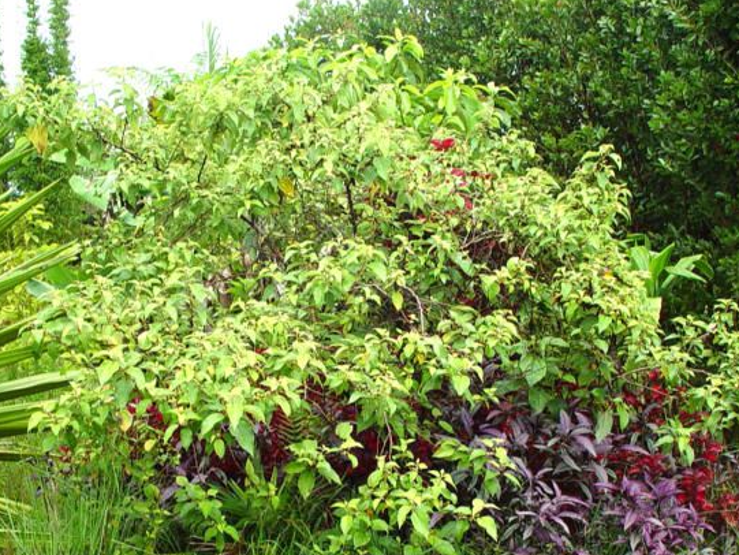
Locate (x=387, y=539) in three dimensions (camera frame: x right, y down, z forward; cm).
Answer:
(6, 89, 354)

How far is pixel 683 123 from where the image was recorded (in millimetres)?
5662

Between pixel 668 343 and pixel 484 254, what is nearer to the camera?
pixel 484 254

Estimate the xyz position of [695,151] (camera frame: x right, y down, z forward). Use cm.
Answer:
(181, -70, 581)

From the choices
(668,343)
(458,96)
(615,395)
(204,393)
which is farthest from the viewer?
(668,343)

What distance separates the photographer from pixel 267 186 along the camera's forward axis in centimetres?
399

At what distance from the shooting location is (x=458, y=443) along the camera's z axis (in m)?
3.67

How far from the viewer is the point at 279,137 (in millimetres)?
4389

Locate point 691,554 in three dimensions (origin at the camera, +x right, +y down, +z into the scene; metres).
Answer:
(1.21, 1.04, 3.93)

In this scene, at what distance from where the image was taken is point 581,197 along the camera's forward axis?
178 inches

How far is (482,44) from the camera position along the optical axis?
7.85 m

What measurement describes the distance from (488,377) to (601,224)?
0.76 meters

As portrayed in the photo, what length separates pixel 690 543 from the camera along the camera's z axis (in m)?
3.99

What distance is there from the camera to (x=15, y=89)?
4360 millimetres

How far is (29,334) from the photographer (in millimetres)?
3865

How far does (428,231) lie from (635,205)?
2.43 metres

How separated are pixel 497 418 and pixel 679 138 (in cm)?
256

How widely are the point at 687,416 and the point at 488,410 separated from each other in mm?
959

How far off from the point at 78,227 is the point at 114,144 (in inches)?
302

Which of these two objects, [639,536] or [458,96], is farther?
[458,96]

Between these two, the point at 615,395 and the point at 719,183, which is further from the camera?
the point at 719,183

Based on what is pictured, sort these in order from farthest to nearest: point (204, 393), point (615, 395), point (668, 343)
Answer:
1. point (668, 343)
2. point (615, 395)
3. point (204, 393)

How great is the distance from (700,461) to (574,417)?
2.68 feet
